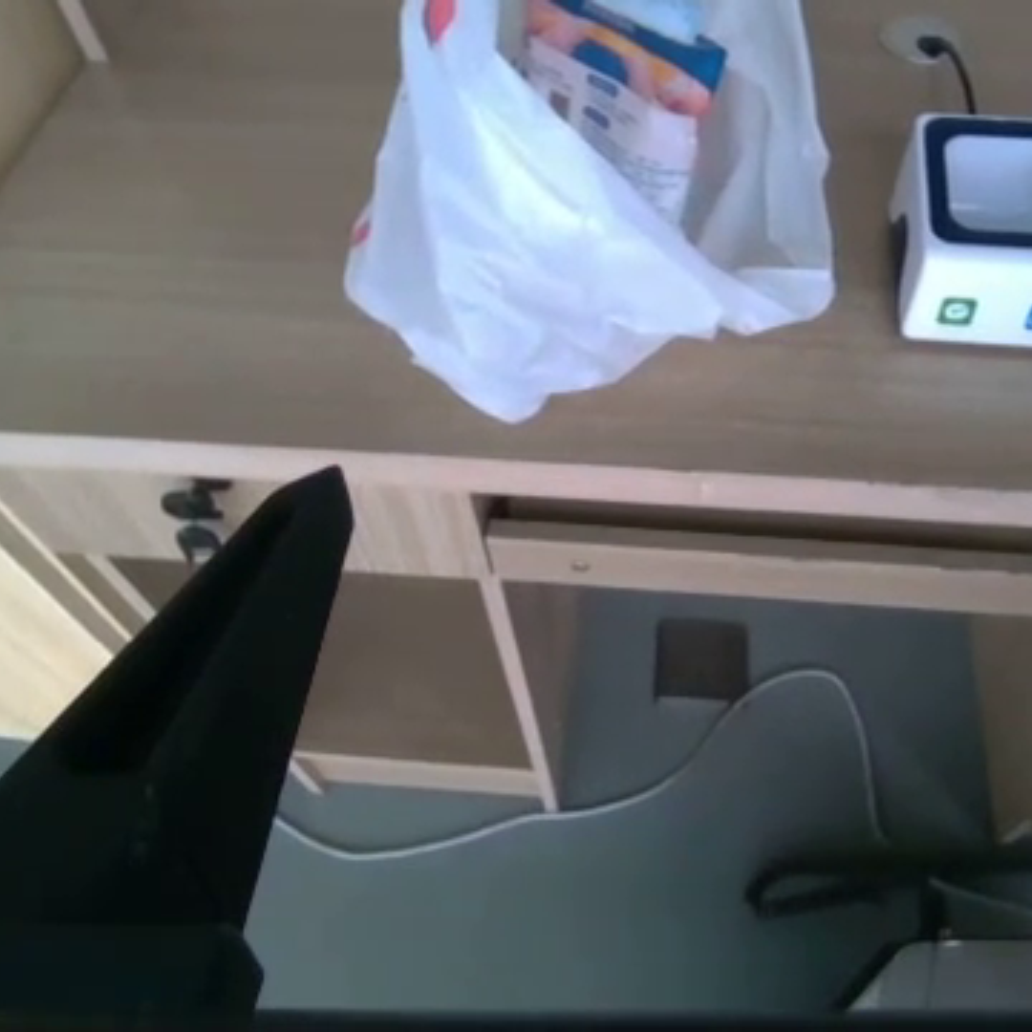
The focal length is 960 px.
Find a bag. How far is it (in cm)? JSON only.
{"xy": [520, 268], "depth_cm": 36.9}
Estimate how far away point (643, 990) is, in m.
0.98
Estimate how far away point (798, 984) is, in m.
0.98
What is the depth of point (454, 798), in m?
1.09
